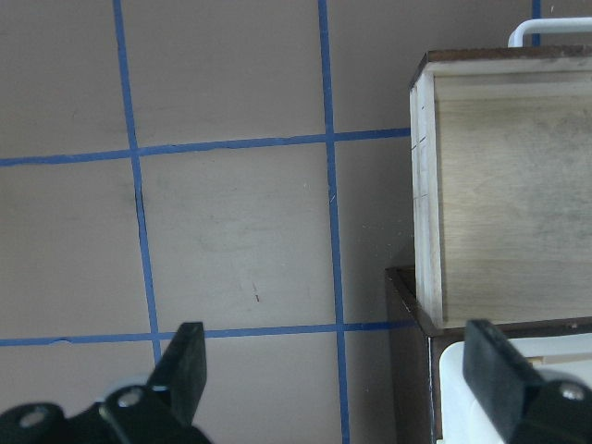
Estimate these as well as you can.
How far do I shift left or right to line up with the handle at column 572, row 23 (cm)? 21.2 centimetres to the right
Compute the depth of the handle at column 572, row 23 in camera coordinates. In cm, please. 36.6 centimetres
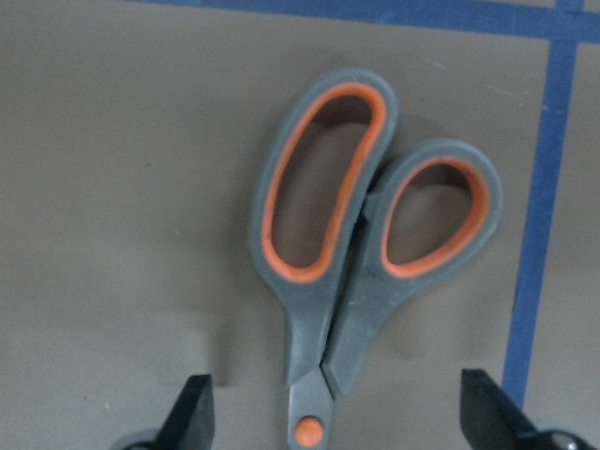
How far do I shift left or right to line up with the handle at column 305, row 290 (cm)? 1.1 centimetres to the left
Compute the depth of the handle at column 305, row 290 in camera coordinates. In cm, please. 14.0 centimetres
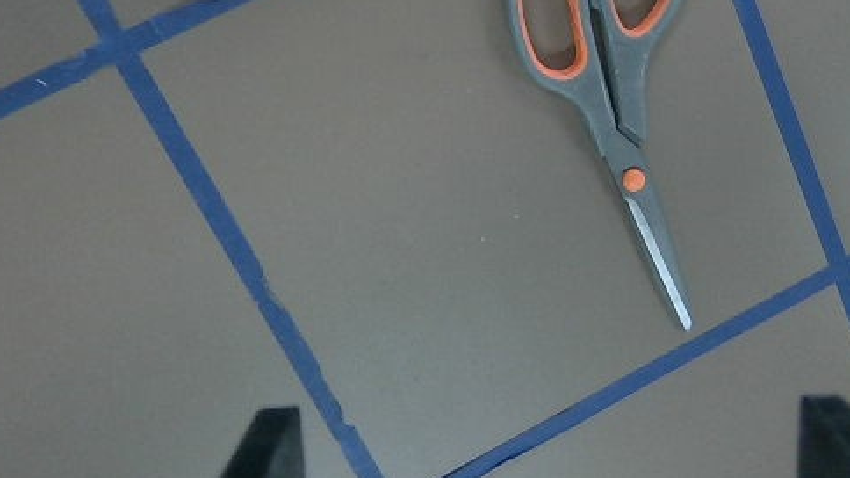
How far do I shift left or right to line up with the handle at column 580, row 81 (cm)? 2.6 centimetres to the right
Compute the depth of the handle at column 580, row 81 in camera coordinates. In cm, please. 33.6 centimetres
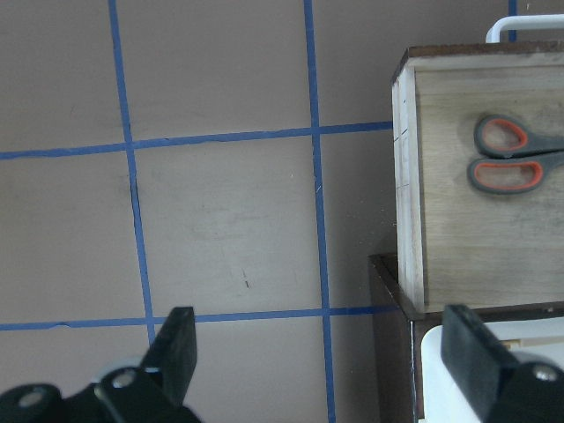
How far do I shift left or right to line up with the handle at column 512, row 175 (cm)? 19.9 centimetres to the right
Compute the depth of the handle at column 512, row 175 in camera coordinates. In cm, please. 39.8 centimetres
